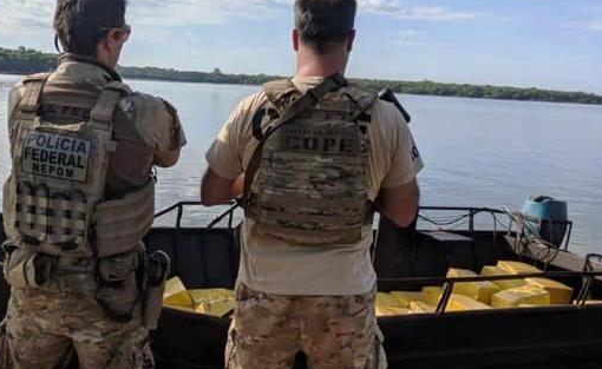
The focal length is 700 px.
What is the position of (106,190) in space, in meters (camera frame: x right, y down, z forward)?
(-0.71, 0.02, 2.48)

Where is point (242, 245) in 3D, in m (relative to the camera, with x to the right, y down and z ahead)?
(-0.24, 0.25, 2.82)

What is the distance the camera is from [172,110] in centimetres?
264

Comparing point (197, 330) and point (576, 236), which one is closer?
point (197, 330)

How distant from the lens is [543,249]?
957cm

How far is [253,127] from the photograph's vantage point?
2654 mm

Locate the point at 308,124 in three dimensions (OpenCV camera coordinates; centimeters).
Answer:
(2, -22, 261)

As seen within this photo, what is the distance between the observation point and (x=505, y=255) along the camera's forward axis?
32.7ft

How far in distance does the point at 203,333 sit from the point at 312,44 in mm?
3231

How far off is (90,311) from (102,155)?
582mm

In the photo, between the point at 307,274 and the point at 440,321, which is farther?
the point at 440,321

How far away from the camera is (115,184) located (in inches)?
97.9

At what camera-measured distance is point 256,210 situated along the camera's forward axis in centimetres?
271

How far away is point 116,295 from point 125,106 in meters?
0.69

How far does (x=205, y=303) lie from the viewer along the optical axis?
248 inches

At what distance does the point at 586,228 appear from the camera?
59.5 ft

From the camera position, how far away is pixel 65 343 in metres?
2.54

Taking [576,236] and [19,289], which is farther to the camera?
[576,236]

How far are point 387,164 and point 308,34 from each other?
0.56 meters

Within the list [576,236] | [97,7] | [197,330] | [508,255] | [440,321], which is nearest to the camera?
[97,7]

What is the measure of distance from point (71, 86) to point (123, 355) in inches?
40.3

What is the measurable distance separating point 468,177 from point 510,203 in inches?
184

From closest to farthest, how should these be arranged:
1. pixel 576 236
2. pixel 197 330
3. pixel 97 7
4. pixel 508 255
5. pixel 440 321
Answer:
pixel 97 7 → pixel 197 330 → pixel 440 321 → pixel 508 255 → pixel 576 236
